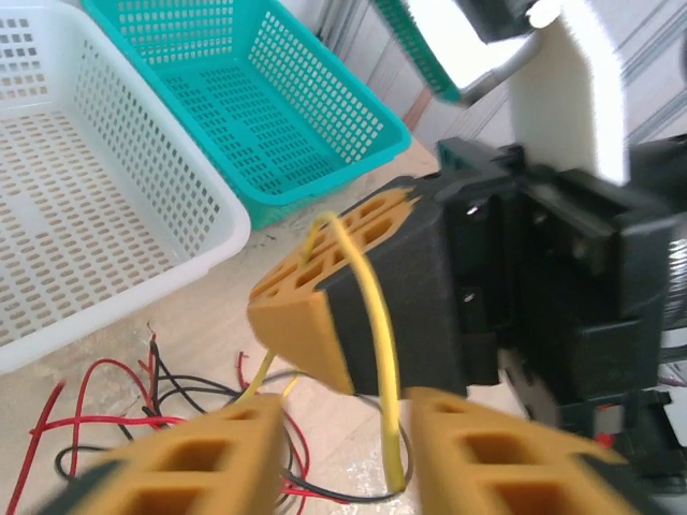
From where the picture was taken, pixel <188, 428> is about 0.074 m away.
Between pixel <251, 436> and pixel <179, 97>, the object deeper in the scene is pixel <179, 97>.
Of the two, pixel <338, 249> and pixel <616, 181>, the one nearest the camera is pixel <616, 181>.
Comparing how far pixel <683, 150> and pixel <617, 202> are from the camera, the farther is pixel <683, 150>.
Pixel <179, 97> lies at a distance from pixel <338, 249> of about 0.525 m.
